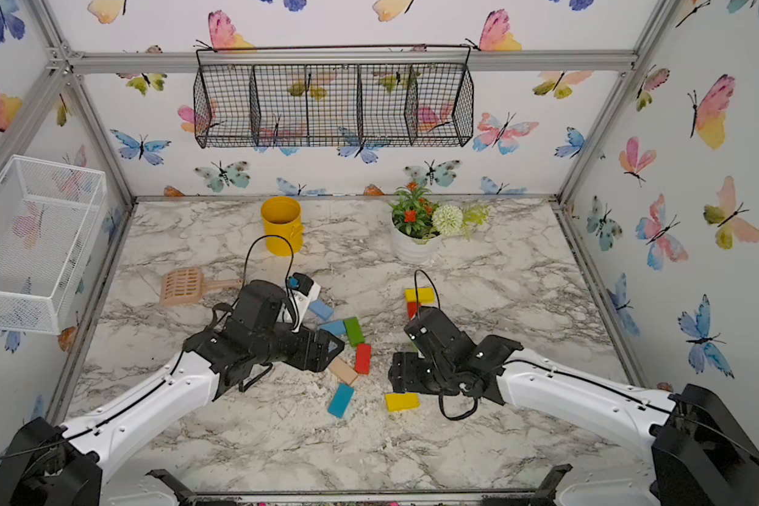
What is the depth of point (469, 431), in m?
0.85
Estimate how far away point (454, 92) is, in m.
0.99
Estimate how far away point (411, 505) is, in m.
0.79
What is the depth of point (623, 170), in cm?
103.8
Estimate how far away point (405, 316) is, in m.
1.01
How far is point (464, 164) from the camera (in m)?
1.20
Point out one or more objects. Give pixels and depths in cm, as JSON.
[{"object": "teal block", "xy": [340, 401], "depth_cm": 89.0}, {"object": "pink plastic scoop", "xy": [180, 286], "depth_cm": 103.7}, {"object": "dark green block", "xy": [355, 336], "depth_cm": 97.6}, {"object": "yellow cup", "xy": [283, 220], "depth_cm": 105.7}]
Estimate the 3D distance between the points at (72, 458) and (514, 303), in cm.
89.5
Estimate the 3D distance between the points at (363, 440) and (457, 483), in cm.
17.5
